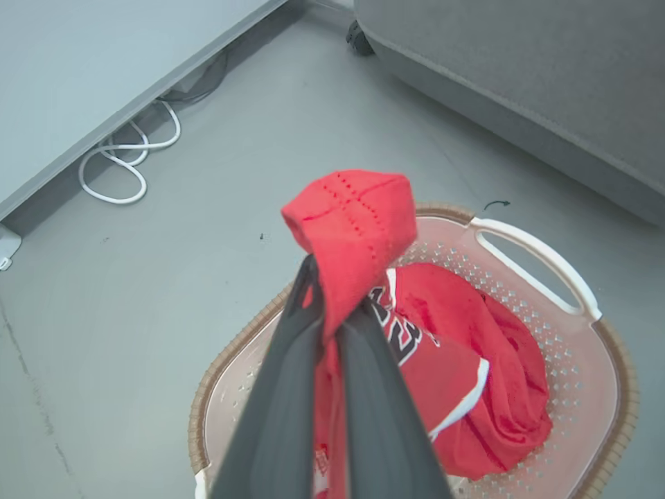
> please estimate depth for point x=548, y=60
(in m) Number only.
0.302
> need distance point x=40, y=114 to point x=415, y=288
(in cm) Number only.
54.9
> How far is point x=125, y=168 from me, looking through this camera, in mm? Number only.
584
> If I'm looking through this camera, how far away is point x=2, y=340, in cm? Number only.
48.5
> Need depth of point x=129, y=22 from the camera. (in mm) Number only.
464
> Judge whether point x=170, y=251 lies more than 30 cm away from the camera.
Yes
